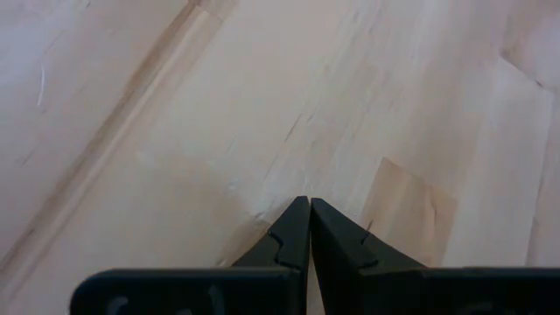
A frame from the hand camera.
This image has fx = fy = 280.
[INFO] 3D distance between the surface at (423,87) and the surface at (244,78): 9 centimeters
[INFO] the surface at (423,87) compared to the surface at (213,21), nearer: the surface at (213,21)
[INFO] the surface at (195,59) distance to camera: 11 centimeters
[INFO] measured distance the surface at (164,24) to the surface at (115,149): 5 centimeters
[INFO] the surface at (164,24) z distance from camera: 11 centimeters
